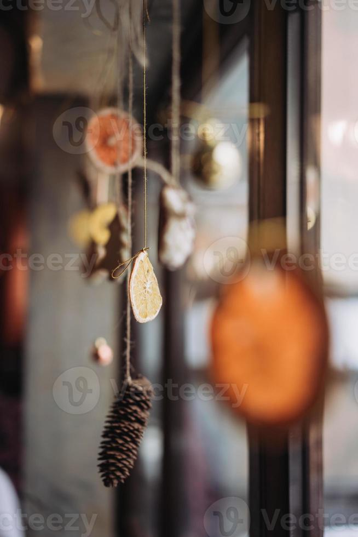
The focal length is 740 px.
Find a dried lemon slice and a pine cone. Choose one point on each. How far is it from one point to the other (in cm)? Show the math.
Dried lemon slice: at (144, 290), depth ≈ 53.5 cm
Pine cone: at (124, 431), depth ≈ 57.6 cm
Offset in the image plane ≈ 11.2 cm
Depth offset = 57.6 − 53.5 = 4.1 cm
Straight-line distance = √(offset in the image plane² + depth offset²) = √(11.2² + 4.1²) = 11.9 cm
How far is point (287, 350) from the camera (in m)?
0.709
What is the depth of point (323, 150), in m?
0.680
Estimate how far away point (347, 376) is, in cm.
65.2
